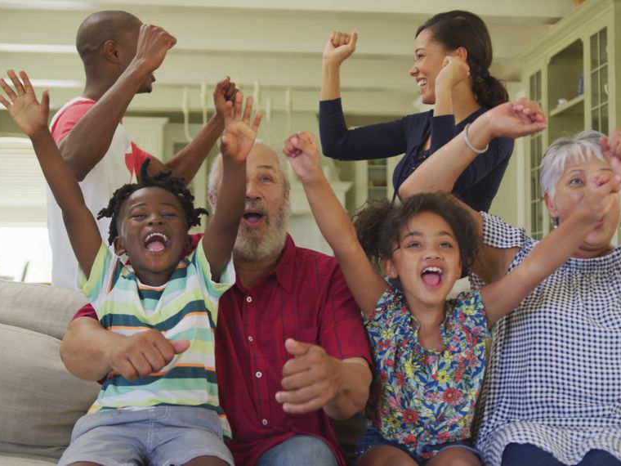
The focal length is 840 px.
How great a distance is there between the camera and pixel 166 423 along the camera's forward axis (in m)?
1.60

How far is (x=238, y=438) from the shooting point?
5.80 feet

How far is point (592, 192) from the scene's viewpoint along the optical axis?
1.69 m

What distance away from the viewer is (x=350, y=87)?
8.32 m

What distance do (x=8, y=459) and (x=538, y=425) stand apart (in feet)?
3.67

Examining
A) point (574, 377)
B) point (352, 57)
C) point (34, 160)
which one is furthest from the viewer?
point (34, 160)

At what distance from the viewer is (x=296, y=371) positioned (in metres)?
1.44

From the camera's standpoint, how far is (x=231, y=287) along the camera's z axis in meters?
1.89

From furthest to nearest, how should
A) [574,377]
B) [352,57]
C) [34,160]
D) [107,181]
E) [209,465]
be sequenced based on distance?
[34,160], [352,57], [107,181], [574,377], [209,465]

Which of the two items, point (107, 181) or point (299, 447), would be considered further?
point (107, 181)

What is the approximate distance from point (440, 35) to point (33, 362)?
139cm

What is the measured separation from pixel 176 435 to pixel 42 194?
16228mm

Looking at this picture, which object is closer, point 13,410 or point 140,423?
point 140,423

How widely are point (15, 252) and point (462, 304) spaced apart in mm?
17493

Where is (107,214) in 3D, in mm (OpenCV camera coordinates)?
(-449, -41, 1872)

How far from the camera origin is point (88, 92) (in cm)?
236

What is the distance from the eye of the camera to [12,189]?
1610 cm

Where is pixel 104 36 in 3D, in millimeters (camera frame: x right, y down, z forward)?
(-568, -541, 2328)

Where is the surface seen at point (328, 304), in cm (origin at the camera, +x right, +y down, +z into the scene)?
(4, 16, 186)

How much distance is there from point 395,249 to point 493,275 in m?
0.31

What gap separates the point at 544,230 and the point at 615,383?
16.0ft

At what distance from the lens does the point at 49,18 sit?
6884mm

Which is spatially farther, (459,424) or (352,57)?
(352,57)
